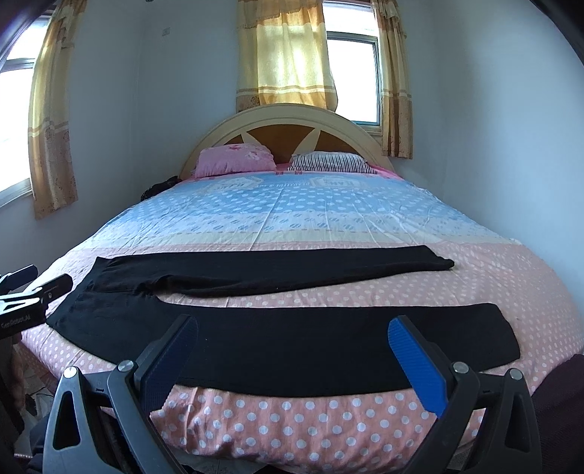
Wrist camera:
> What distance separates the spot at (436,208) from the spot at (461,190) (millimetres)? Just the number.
1253
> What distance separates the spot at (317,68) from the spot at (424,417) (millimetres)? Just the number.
2204
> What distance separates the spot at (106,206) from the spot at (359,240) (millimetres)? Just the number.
1969
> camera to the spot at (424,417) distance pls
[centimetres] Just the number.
15.7
